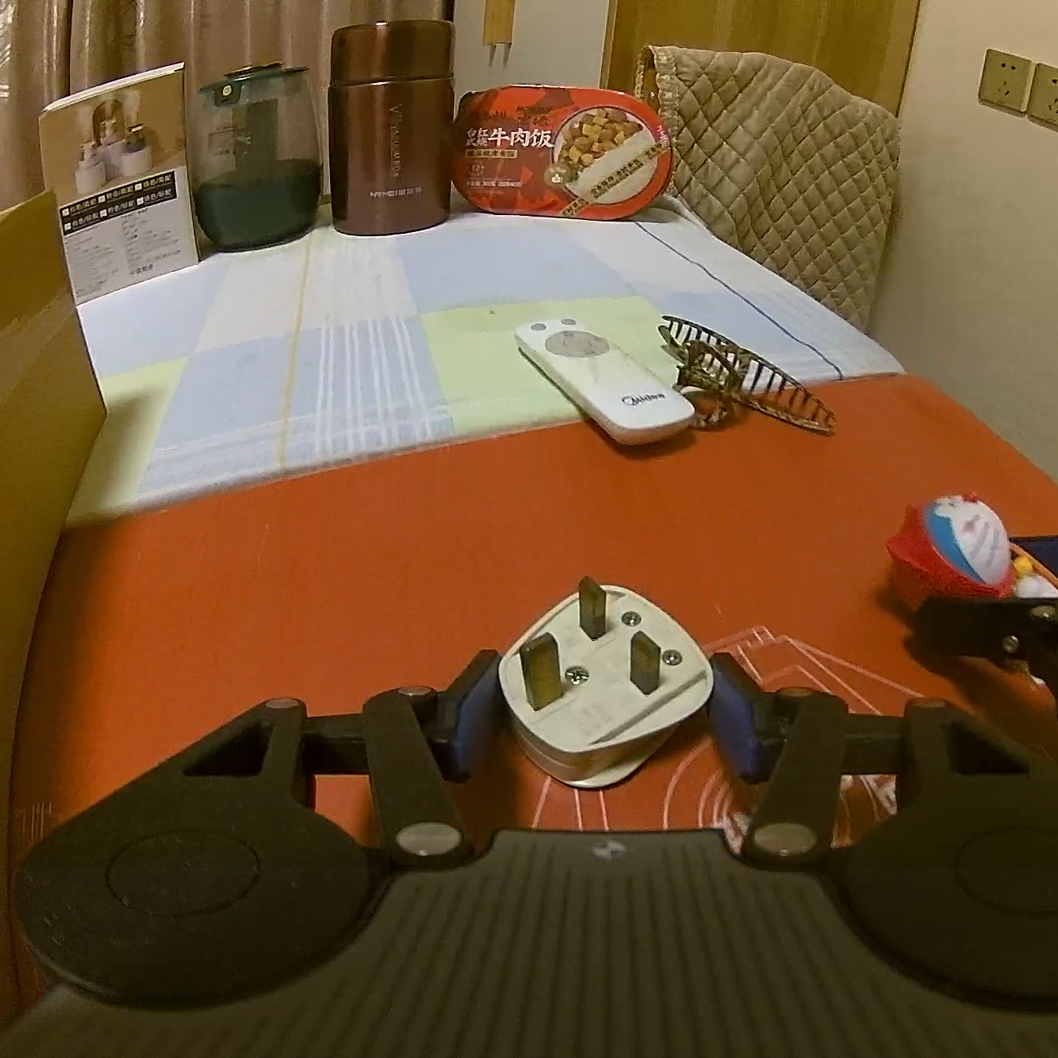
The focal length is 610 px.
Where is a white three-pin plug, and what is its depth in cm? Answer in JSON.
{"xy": [603, 701], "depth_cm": 13.9}
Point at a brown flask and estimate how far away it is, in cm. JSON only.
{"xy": [392, 126], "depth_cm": 40.5}
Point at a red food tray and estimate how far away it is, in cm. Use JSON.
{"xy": [564, 155], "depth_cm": 49.1}
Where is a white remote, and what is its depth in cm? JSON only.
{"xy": [603, 384], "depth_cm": 26.6}
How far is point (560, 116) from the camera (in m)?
0.474
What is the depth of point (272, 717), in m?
0.086
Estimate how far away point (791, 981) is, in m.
0.040
